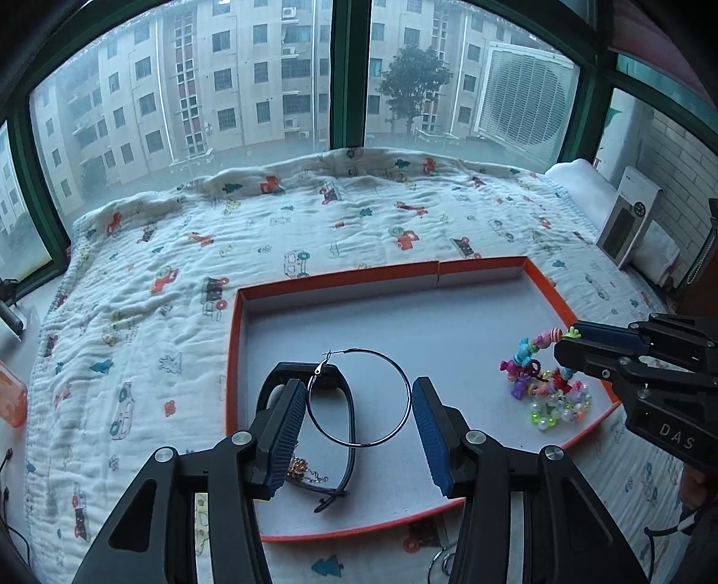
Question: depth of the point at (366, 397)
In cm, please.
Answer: about 19.0 cm

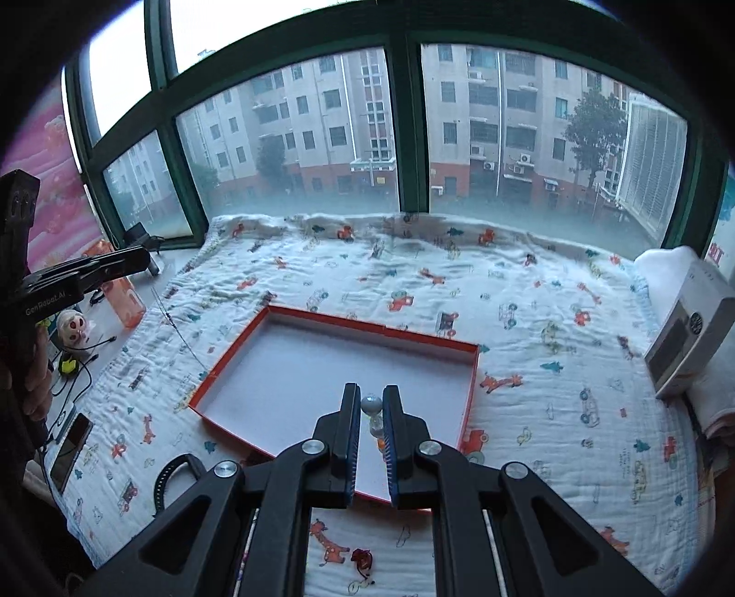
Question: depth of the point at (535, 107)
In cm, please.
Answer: about 31.4 cm

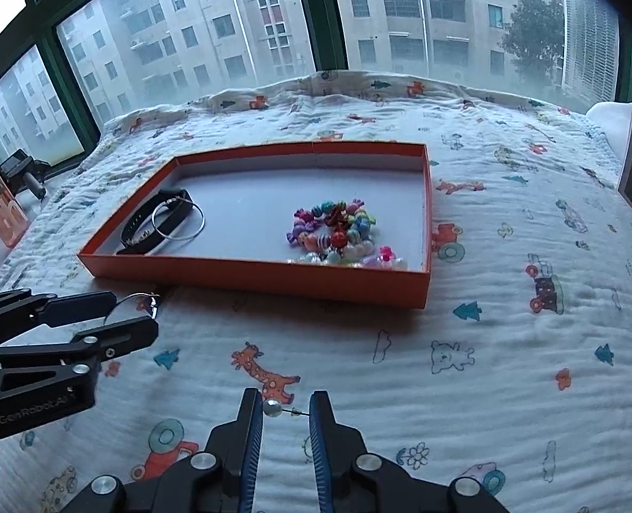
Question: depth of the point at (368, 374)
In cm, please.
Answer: about 16.4 cm

